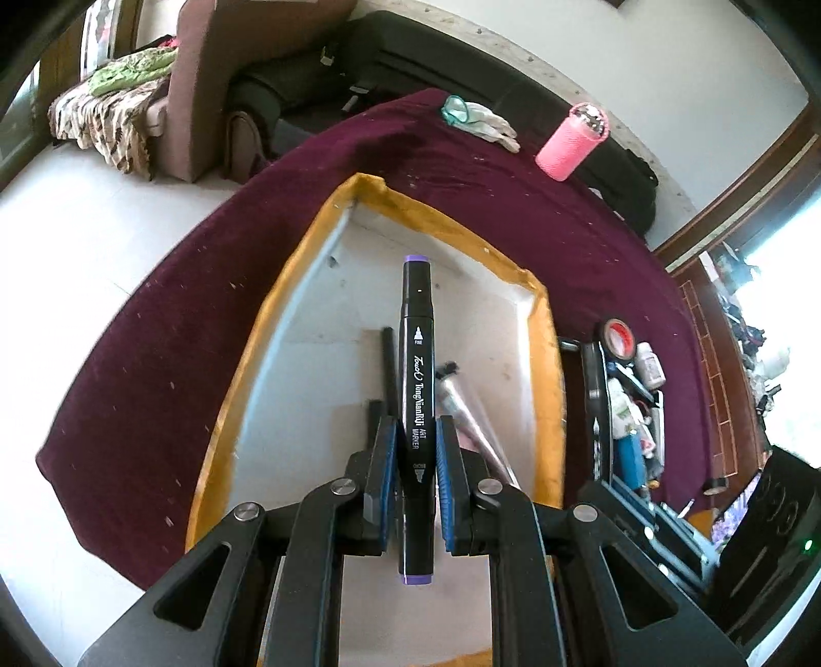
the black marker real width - 12 millimetres
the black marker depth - 111 millimetres
